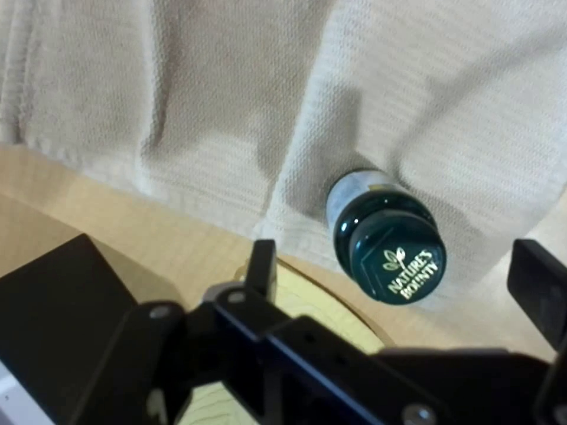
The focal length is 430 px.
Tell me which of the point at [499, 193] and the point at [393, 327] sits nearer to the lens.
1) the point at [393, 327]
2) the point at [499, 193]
2)

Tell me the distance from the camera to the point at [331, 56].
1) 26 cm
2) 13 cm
1)

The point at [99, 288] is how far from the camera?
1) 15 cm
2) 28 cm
2)

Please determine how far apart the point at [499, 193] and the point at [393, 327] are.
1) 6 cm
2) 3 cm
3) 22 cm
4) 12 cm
4)

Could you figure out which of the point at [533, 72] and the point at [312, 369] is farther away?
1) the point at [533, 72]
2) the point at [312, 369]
1)

